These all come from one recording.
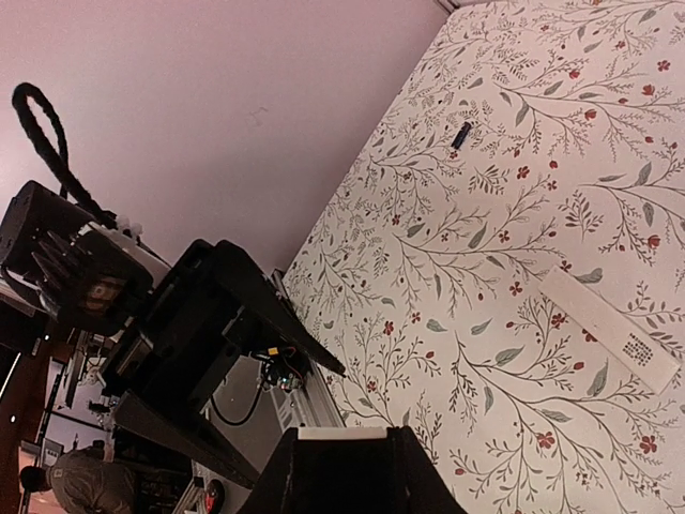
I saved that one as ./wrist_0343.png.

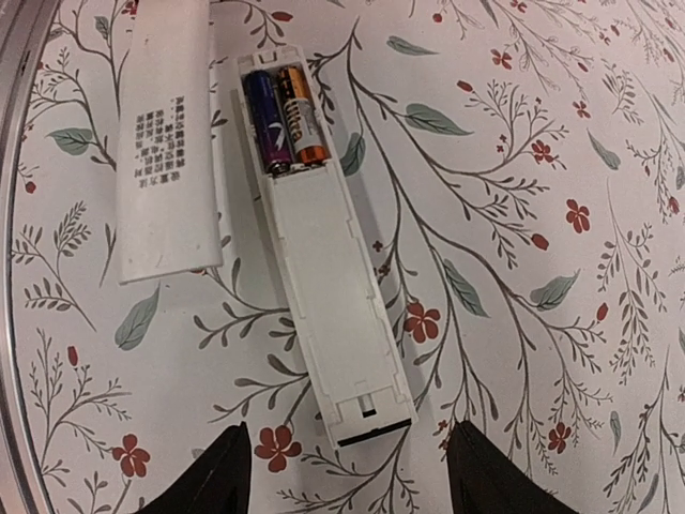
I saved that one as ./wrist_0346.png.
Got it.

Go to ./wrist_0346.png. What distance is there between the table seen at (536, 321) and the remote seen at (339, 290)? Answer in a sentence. The distance from the table seen at (536, 321) to the remote seen at (339, 290) is 3.6 in.
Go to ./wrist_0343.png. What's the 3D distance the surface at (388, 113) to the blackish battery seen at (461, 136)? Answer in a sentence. Between the surface at (388, 113) and the blackish battery seen at (461, 136), the distance is 10.1 in.
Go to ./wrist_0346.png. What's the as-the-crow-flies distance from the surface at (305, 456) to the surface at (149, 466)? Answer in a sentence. As the crow flies, the surface at (305, 456) to the surface at (149, 466) is 2.6 in.
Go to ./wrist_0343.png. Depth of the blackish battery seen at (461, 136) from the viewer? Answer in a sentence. Judging by eye, the blackish battery seen at (461, 136) is 18.3 in from the camera.
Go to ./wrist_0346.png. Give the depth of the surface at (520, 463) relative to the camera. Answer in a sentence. From where the picture was taken, the surface at (520, 463) is about 5.0 in away.
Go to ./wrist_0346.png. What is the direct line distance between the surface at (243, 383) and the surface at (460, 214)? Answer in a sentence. The segment joining the surface at (243, 383) and the surface at (460, 214) has a length of 4.3 in.
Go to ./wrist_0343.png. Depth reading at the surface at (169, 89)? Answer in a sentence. The camera is separated from the surface at (169, 89) by 22.9 in.
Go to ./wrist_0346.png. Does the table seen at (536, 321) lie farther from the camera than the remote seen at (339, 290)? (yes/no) yes
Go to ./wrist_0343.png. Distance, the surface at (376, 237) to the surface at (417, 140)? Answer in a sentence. From the surface at (376, 237) to the surface at (417, 140) it is 6.8 in.
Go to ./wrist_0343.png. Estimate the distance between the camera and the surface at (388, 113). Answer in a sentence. The surface at (388, 113) appears at a camera distance of 26.8 in.
